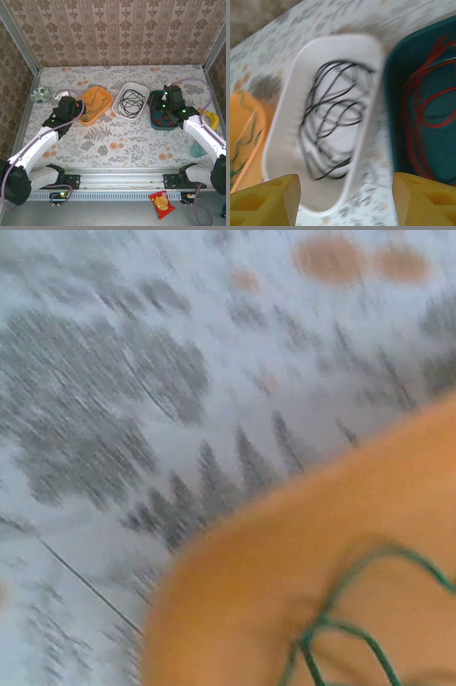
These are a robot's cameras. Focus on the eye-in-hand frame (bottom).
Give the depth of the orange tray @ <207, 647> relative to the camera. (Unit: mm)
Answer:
251
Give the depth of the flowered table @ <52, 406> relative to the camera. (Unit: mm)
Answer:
309
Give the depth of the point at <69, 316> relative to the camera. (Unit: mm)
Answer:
336
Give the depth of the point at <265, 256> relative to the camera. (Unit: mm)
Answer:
367
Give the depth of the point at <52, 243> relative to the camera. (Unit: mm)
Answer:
360
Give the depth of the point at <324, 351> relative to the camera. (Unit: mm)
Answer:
337
